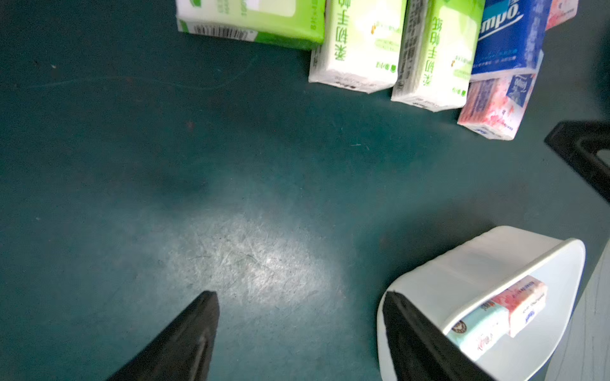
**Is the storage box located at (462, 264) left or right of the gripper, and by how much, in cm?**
Right 15.6 centimetres

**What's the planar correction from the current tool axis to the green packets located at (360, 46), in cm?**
Right 3.3 centimetres / up 9.9 centimetres

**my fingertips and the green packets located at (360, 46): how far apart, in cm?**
13.1 centimetres

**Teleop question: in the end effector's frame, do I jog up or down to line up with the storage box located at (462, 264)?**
Down

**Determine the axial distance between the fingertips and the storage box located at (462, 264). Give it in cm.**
9.0 centimetres

